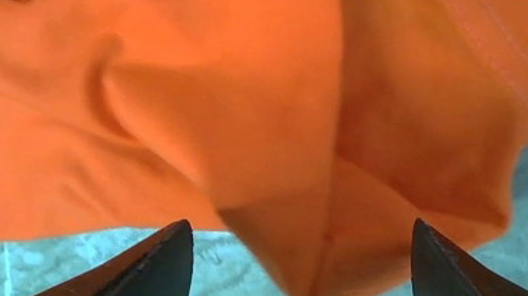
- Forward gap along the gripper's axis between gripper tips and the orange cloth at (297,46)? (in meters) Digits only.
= 0.061
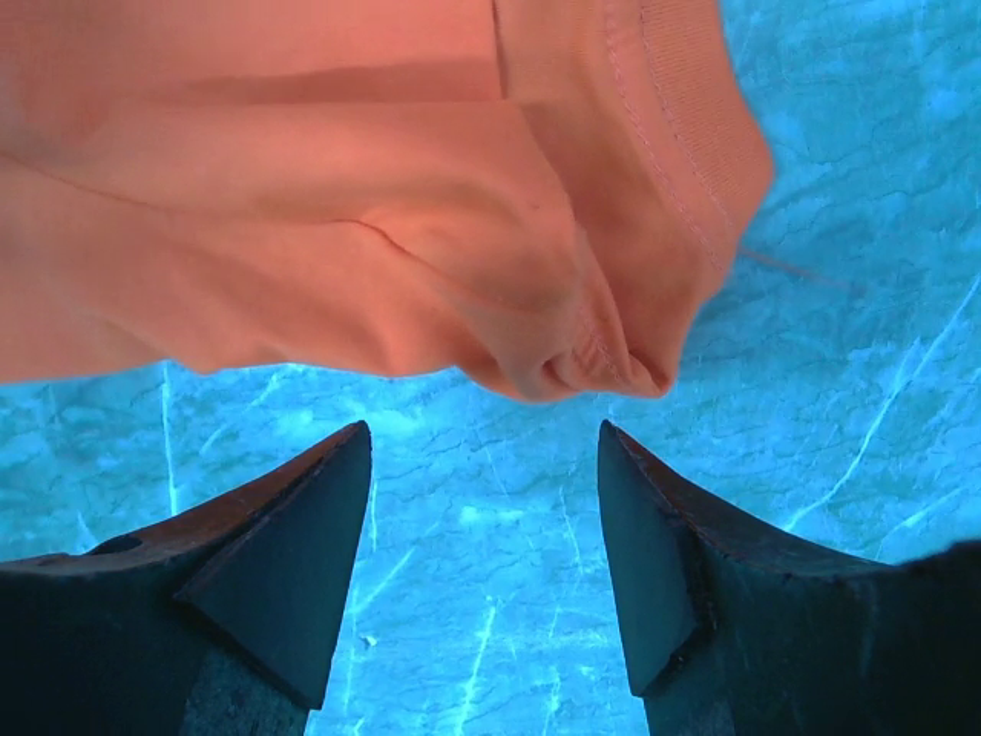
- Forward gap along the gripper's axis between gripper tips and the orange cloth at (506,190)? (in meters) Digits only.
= 0.033
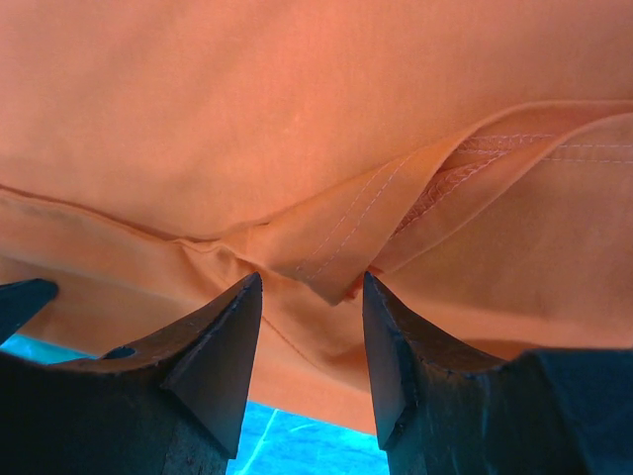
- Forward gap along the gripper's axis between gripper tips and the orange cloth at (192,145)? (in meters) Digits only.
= 0.049
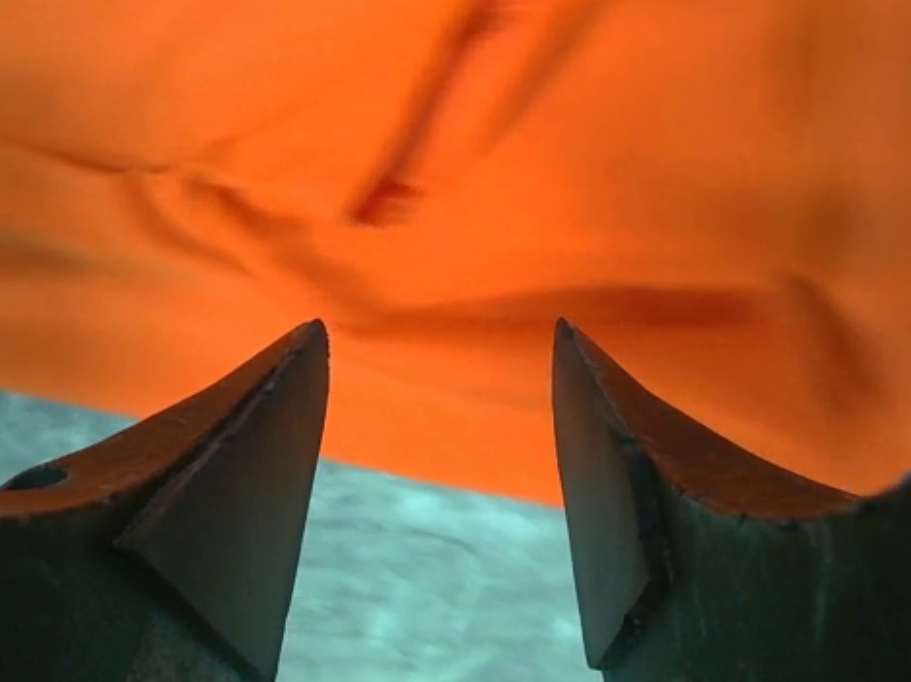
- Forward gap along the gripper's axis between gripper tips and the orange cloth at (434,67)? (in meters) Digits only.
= 0.094
